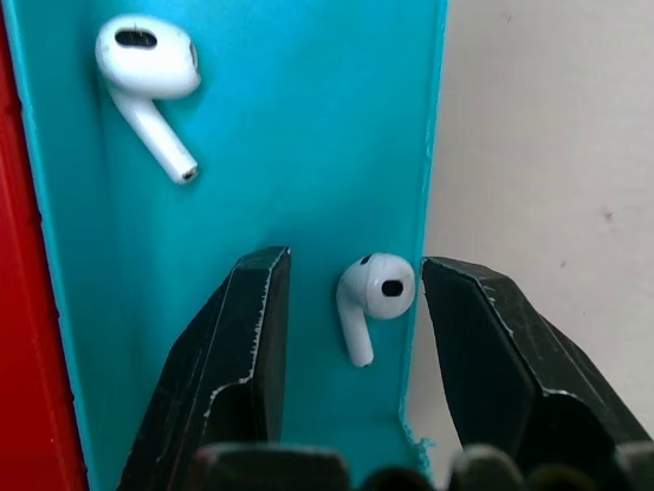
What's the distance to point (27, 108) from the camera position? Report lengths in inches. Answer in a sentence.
In this image, the depth of point (27, 108) is roughly 2.7 in.

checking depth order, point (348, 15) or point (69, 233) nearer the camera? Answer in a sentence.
Of point (348, 15) and point (69, 233), the shallower in depth is point (69, 233).

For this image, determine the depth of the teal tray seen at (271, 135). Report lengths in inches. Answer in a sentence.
From the viewpoint of this photo, the teal tray seen at (271, 135) is 4.1 in away.

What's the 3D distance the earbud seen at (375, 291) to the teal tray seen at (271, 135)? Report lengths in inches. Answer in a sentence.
In the real scene, the earbud seen at (375, 291) and the teal tray seen at (271, 135) are separated by 1.7 in, point to point.

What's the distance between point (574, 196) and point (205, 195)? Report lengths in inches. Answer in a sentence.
A string stretched from point (574, 196) to point (205, 195) would measure 3.7 in.

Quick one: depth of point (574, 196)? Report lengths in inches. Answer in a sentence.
As far as I can tell, point (574, 196) is 4.9 in from the camera.

